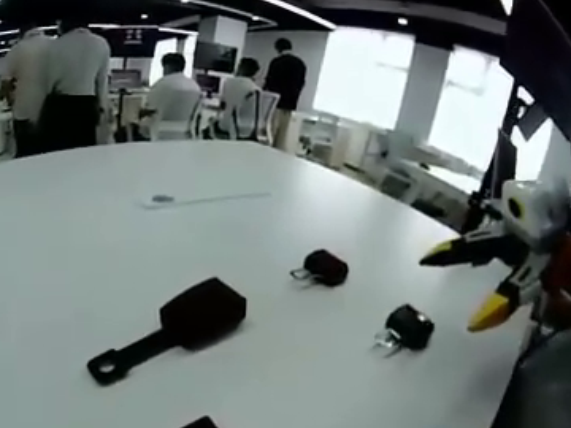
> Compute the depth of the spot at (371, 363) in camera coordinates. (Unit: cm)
31.1
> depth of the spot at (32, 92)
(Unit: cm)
164.3
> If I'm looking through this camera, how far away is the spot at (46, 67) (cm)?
155.5
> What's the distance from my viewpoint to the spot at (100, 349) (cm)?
24.4
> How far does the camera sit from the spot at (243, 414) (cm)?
22.2
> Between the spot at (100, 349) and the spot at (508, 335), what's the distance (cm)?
58.1
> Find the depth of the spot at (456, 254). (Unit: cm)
35.9
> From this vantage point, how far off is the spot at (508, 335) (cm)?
44.6
